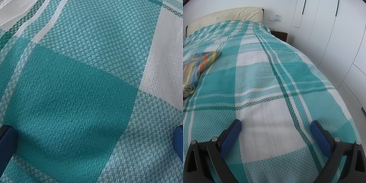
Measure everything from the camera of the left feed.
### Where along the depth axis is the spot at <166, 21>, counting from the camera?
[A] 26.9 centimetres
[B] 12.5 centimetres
B

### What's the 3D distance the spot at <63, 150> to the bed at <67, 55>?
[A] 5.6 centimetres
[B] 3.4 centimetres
A

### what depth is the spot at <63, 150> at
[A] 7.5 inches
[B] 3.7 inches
B

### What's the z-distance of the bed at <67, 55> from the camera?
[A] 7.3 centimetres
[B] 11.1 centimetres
B

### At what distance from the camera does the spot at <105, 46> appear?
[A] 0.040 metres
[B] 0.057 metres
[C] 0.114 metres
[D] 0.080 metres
C

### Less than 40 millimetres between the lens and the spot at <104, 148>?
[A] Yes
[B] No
B

